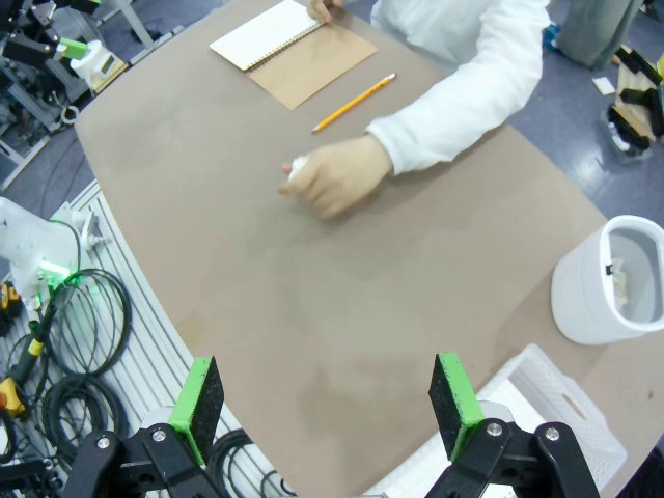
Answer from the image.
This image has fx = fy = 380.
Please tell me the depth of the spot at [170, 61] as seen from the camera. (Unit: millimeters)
About 674 mm
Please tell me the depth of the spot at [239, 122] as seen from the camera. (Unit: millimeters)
About 593 mm
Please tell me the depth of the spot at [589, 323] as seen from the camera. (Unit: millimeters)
About 364 mm
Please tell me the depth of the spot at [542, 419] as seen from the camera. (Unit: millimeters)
About 408 mm
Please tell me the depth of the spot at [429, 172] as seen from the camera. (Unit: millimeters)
About 528 mm
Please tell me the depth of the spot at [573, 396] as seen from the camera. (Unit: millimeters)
About 355 mm
